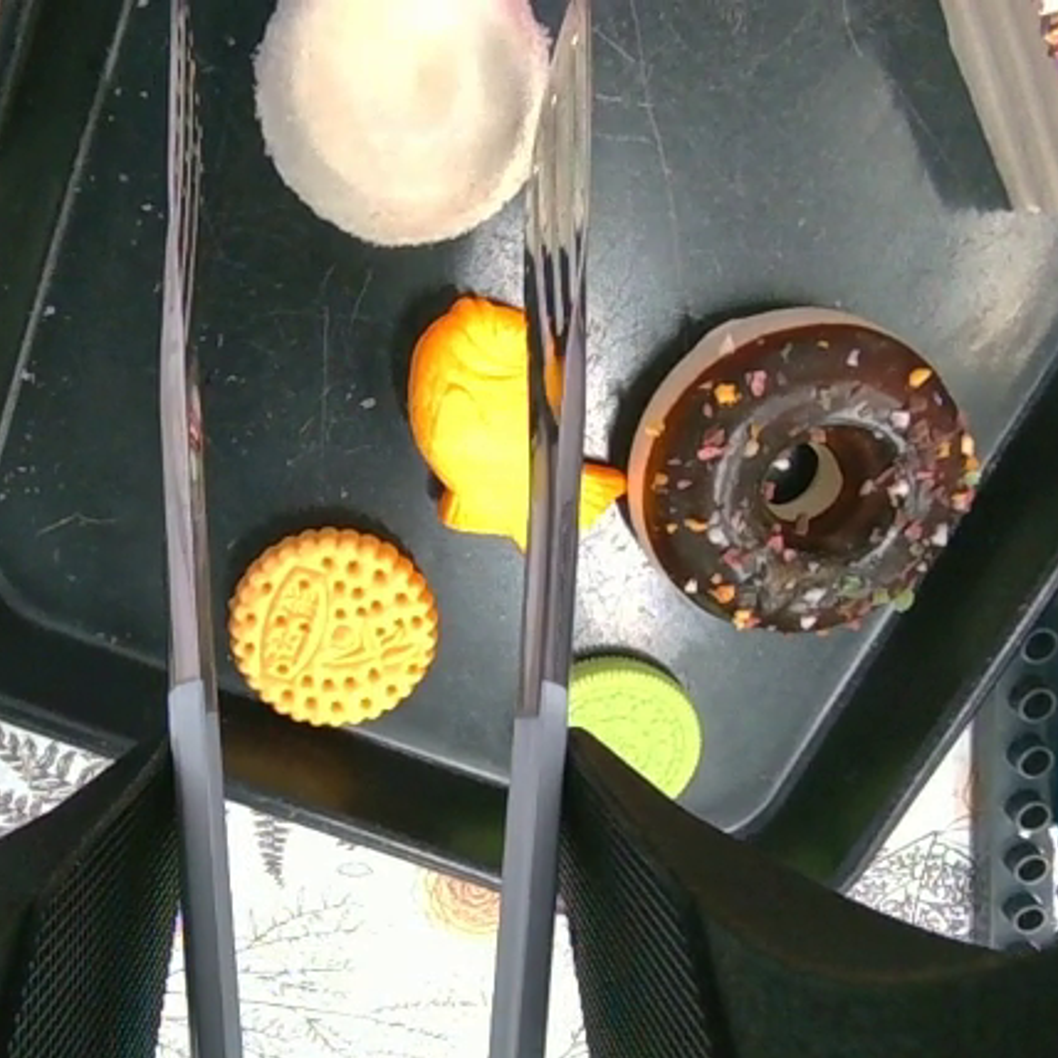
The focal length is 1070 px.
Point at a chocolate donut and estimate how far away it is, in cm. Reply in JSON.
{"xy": [804, 470], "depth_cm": 22.7}
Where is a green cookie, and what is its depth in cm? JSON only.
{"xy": [636, 718], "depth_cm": 25.6}
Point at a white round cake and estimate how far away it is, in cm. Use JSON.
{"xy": [399, 110], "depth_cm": 18.6}
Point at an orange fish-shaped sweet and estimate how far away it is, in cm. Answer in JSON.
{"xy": [478, 416], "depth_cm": 21.7}
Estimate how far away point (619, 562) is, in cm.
24.9
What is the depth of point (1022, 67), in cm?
19.3
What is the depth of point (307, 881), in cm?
28.2
